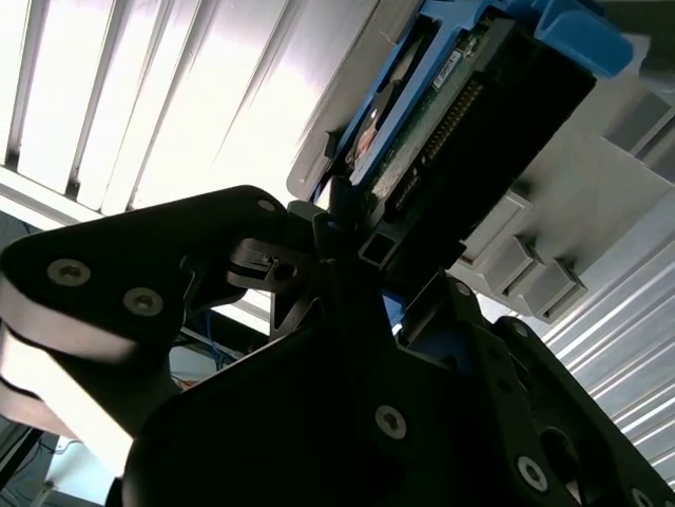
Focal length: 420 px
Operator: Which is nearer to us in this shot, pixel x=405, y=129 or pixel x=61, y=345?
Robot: pixel x=61, y=345
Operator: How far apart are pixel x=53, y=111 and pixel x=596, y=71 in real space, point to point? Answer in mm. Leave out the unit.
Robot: 288
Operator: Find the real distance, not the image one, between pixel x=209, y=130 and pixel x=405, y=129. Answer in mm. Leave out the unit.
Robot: 168
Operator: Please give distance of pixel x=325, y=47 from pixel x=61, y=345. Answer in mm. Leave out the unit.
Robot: 207
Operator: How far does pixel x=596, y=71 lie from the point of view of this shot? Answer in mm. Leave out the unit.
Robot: 80
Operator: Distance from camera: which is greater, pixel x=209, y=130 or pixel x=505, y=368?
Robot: pixel x=209, y=130
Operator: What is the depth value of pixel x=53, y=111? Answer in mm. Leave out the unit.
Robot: 253
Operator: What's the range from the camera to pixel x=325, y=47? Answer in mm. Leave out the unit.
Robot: 227
